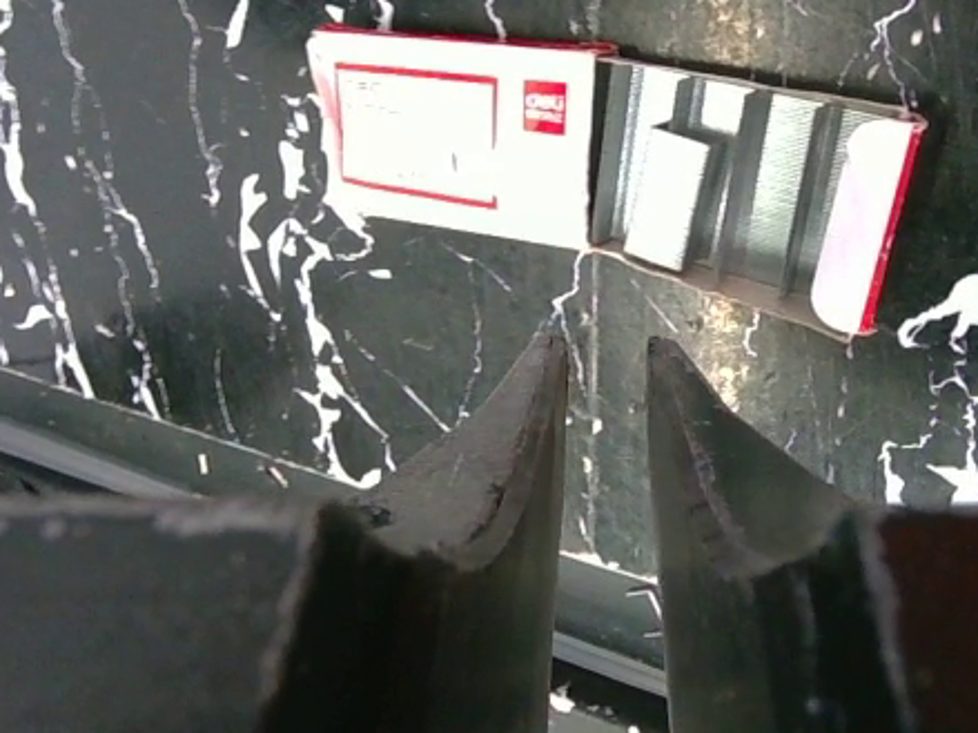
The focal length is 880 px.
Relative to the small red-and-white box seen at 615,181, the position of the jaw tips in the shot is lower.
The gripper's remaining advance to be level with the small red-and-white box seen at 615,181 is 4.0 cm.
